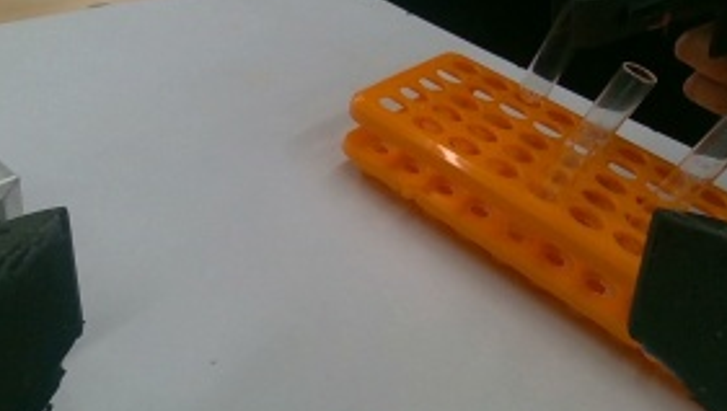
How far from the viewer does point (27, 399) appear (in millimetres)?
69

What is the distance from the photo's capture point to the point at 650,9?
0.259 meters

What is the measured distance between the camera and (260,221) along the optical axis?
28.2 cm

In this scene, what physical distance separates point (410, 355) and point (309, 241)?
0.248 ft

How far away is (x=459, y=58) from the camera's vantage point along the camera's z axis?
1.266 ft

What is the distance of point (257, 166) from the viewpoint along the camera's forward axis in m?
0.316

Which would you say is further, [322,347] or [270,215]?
[270,215]

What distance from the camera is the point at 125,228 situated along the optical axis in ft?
0.825

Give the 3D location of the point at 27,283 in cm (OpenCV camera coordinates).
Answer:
(-4.5, 1.0, 6.9)

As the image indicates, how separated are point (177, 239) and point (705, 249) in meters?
0.219

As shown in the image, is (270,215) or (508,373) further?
(270,215)

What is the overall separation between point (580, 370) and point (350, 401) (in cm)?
11.6

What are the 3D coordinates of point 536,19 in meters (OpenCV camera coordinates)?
(0.314, -0.343, 1.086)

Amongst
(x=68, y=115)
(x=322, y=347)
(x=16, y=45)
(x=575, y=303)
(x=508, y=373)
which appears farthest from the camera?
(x=16, y=45)

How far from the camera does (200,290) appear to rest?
0.779ft

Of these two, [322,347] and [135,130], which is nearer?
[322,347]

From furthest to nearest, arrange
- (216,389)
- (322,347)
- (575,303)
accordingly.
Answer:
1. (575,303)
2. (322,347)
3. (216,389)

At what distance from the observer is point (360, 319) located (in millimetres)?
254

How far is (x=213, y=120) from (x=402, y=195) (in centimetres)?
12.6

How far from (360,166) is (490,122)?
0.081 metres

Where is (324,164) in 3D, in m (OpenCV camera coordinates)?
(-0.024, -0.025, 0.336)

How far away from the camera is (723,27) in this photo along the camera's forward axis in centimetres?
27.3

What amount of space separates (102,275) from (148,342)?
40 millimetres
